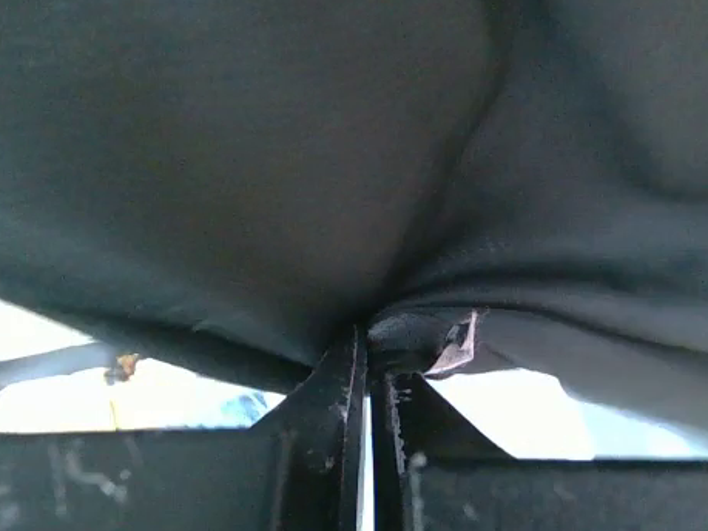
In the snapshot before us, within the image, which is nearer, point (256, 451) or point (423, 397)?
point (256, 451)

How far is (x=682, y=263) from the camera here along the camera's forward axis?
0.170m

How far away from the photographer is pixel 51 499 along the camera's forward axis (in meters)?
0.033

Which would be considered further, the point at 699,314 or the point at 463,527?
the point at 699,314

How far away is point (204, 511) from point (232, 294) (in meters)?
0.133

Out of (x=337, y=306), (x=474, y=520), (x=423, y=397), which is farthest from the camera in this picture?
(x=337, y=306)

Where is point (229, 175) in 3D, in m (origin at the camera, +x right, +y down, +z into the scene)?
(-0.031, -0.022, 0.150)

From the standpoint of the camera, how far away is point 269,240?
0.158 m

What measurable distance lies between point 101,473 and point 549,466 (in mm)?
25

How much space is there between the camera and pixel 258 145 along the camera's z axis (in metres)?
0.148

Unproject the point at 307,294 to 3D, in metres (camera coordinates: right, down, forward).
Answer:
(-0.012, 0.008, 0.163)

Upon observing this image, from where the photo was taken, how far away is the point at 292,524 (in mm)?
42

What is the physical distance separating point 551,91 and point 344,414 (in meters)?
0.115

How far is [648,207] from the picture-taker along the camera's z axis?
170 mm

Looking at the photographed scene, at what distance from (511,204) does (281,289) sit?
0.069 metres

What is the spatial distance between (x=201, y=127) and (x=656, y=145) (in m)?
0.121

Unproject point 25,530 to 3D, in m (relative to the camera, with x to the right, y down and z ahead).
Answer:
(-0.017, 0.014, 0.032)

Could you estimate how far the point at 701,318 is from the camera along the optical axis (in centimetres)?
17.0

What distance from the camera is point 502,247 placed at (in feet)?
0.556

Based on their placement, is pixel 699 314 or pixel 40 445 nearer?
pixel 40 445

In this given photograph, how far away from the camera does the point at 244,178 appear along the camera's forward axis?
0.151m

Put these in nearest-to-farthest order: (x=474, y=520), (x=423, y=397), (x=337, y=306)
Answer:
(x=474, y=520)
(x=423, y=397)
(x=337, y=306)

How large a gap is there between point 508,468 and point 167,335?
15.3 centimetres
